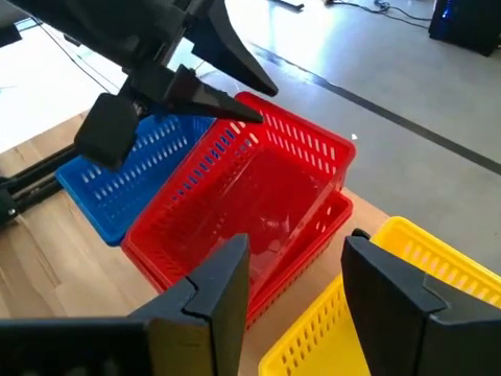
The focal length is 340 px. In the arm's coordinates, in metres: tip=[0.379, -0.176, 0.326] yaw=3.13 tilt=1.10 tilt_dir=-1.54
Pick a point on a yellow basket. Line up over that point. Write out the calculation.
Yellow basket: pixel (316, 349)
Spot straight below the gripper: below the picture
Error right in the picture ≈ 0.021 m
Error up in the picture ≈ 0.066 m
Picture right, in the arm's axes = (cos(yaw), sin(yaw)) = (cos(3.13), sin(3.13)) = (-1.000, 0.012)
Picture up, in the arm's axes = (-sin(yaw), cos(yaw)) = (-0.012, -1.000)
Move = error right × picture right + error up × picture up = 0.021 × (-1.000, 0.012) + 0.066 × (-0.012, -1.000) = (-0.022, -0.066) m
Target = tip + move = (0.379, -0.176) + (-0.022, -0.066) = (0.357, -0.242) m
Distance to move = √((-0.022)² + (-0.066)²) = 0.070 m
Lined up to begin with (within 0.02 m)? 0.070 ≥ 0.02, so no
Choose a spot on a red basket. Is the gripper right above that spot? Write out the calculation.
Red basket: pixel (330, 214)
Spot straight below the gripper: below the picture
Error right in the picture ≈ 0.034 m
Error up in the picture ≈ 0.131 m
Picture right, in the arm's axes = (cos(yaw), sin(yaw)) = (cos(3.13), sin(3.13)) = (-1.000, 0.012)
Picture up, in the arm's axes = (-sin(yaw), cos(yaw)) = (-0.012, -1.000)
Move = error right × picture right + error up × picture up = 0.034 × (-1.000, 0.012) + 0.131 × (-0.012, -1.000) = (-0.036, -0.131) m
Target = tip + move = (0.379, -0.176) + (-0.036, -0.131) = (0.343, -0.307) m
Distance to move = √((-0.036)² + (-0.131)²) = 0.136 m
Lined up (within 0.02 m)? 0.136 ≥ 0.02, so no
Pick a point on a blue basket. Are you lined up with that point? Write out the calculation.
Blue basket: pixel (112, 194)
Spot straight below the gripper: below the picture
Error right in the picture ≈ -0.186 m
Error up in the picture ≈ 0.172 m
Picture right, in the arm's axes = (cos(yaw), sin(yaw)) = (cos(3.13), sin(3.13)) = (-1.000, 0.012)
Picture up, in the arm's axes = (-sin(yaw), cos(yaw)) = (-0.012, -1.000)
Move = error right × picture right + error up × picture up = -0.186 × (-1.000, 0.012) + 0.172 × (-0.012, -1.000) = (0.184, -0.174) m
Target = tip + move = (0.379, -0.176) + (0.184, -0.174) = (0.563, -0.350) m
Distance to move = √(0.184² + (-0.174)²) = 0.253 m
Lined up (within 0.02 m)? 0.253 ≥ 0.02, so no
